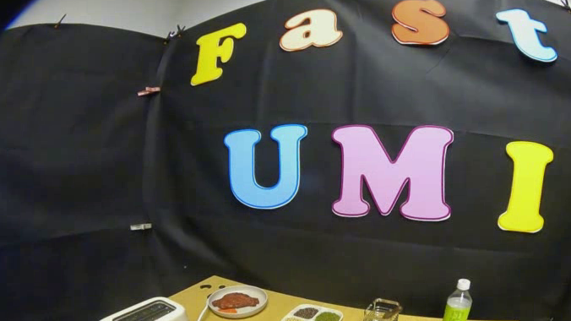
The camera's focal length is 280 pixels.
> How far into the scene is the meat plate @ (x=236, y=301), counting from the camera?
769 millimeters
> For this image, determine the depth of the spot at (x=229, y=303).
756 millimeters
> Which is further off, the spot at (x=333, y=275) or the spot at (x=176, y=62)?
The spot at (x=176, y=62)
